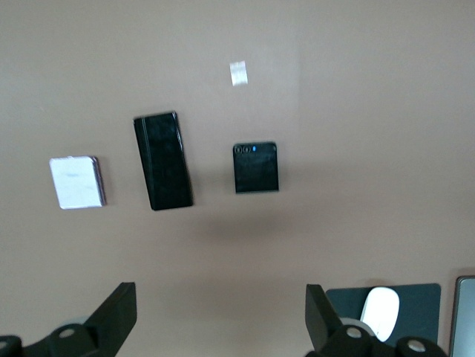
Q: If a tool sweeps the long black slab phone at (162, 160) rightward in the camera image, does the long black slab phone at (162, 160) get closer to the lilac-white phone at (75, 181)?
A: no
Q: Imagine looking back at the camera from the far side of the scene. Would the small black folded phone at (255, 166) be on your left or right compared to the long black slab phone at (162, 160)?
A: left
Q: Does the left half of the photo contain more or less of the lilac-white phone at (75, 181) than the right half?
A: more
